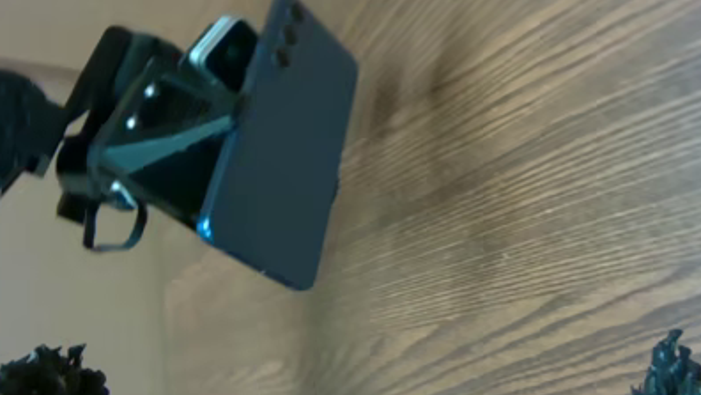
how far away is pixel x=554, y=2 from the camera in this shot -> 0.323m
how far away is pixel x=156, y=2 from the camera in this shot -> 0.844m
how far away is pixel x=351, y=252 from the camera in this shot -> 0.500m
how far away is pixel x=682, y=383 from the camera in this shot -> 0.084m
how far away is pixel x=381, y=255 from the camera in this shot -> 0.461m
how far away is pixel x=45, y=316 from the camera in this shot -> 0.936m
